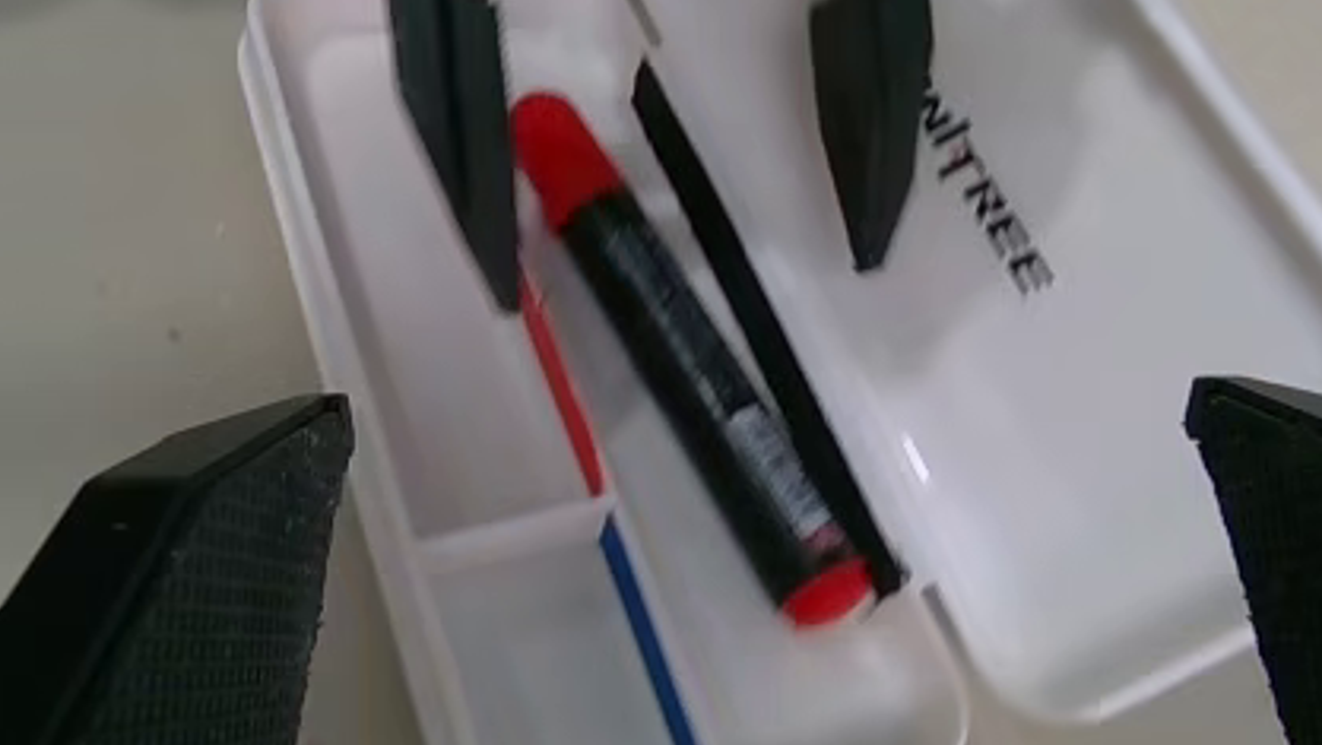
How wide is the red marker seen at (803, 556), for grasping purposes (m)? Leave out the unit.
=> 0.016
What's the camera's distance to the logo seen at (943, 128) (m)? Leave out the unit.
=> 0.232
